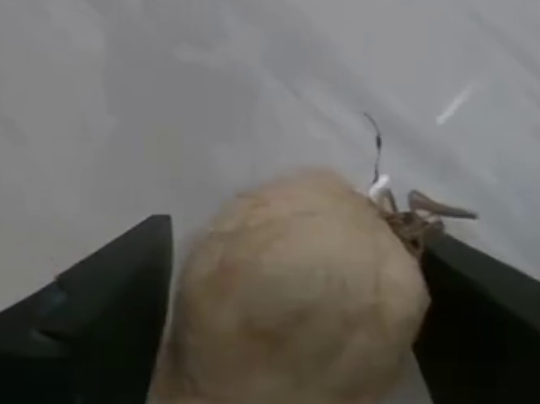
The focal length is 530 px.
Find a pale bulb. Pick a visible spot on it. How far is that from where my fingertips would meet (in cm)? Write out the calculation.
Where the fingertips would meet: pixel (287, 234), depth ~ 10.9 cm
Pale bulb: pixel (293, 288), depth ~ 7.9 cm
Forward = object depth - fingertip depth = 7.9 - 10.9 = -3.0 cm
Right of the fingertips ~ -0.2 cm
Down from the fingertips ~ 0.3 cm
Total distance = sqrt(forward**2 + right**2 + down**2) = sqrt((-3.0)**2 + (-0.2)**2 + 0.3**2) = 3.0 cm
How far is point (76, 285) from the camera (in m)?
0.072
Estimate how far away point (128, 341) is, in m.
0.075
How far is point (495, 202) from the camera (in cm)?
9.8
